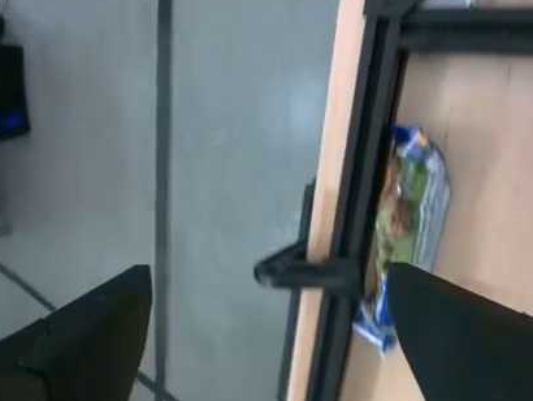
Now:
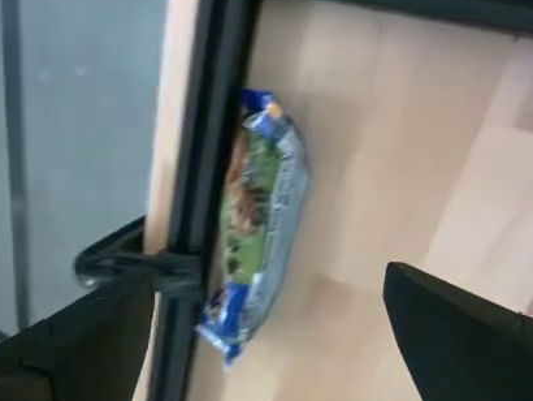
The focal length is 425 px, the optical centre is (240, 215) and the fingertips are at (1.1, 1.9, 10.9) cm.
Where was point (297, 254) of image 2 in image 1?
[443, 255]
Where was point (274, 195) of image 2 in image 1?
[423, 206]
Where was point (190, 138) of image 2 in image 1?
[351, 164]
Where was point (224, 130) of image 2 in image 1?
[378, 158]
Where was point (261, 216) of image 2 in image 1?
[412, 223]
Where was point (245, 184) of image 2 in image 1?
[397, 196]
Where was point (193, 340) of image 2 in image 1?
[349, 336]
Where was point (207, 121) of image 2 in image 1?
[365, 150]
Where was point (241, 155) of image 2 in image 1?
[393, 176]
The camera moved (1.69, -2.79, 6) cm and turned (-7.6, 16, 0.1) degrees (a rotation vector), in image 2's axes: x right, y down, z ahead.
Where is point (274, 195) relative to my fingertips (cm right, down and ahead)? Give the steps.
Same point in image 1: (423, 206)
Lens distortion: small
Without the rotation = (423, 206) rotated by (7.6, -16, -0.1) degrees = (295, 151)
Parallax in y = 151 − 195 = -44 px
Pixels from centre = 151 − 215 = -64 px
Depth = (focal length × move down − pixels from centre × move ahead) ÷ parallax = (425 × (-2.79) − (-64) × 6) ÷ (-44) = (-1185.75 − (-384)) ÷ (-44) = -801.75 ÷ (-44) = 18.2 cm
Right of the camera = (x − centre x) × depth ÷ focal length = (274 − 240) × 18.2 ÷ 425 = 1.5 cm
Down from the camera = (y − centre y) × depth ÷ focal length = (195 − 215) × 18.2 ÷ 425 = -0.9 cm
From the fingertips = (right, down, depth) − fingertips = (1.5, -0.9, 18.2) − (1.1, 1.9, 10.9) = (0.4, -2.8, 7.3) cm
Would closing now pinch that exact spot? no
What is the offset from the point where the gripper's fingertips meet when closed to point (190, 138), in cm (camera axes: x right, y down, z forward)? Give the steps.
Same point in image 1: (351, 164)
Lens distortion: small
Without the rotation = (351, 164) rotated by (7.6, -16, -0.1) degrees = (231, 108)
Parallax in x = 231 − 190 = 41 px
Pixels from centre = 231 − 240 = -9 px
Depth = (focal length × move right − pixels from centre × move ahead) ÷ parallax = (425 × 1.69 − (-9) × 6) ÷ 41 = (718.25 − (-54)) ÷ 41 = 772.25 ÷ 41 = 18.8 cm
Right of the camera = (x − centre x) × depth ÷ focal length = (190 − 240) × 18.8 ÷ 425 = -2.2 cm
Down from the camera = (y − centre y) × depth ÷ focal length = (138 − 215) × 18.8 ÷ 425 = -3.4 cm
From the fingertips = (right, down, depth) − fingertips = (-2.2, -3.4, 18.8) − (1.1, 1.9, 10.9) = (-3.3, -5.3, 7.9) cm
Would closing now pinch that exact spot? no
